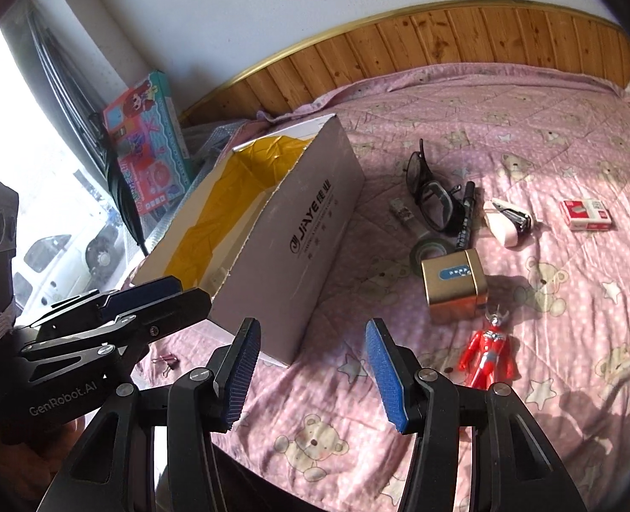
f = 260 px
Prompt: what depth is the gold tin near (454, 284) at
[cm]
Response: 18.5 cm

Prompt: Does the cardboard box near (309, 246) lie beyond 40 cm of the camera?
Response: no

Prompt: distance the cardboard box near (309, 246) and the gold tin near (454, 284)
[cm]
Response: 15.0 cm

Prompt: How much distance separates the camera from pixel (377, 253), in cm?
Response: 29.9 cm

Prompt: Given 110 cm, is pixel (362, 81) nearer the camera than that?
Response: yes

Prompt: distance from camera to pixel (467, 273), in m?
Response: 0.185 m

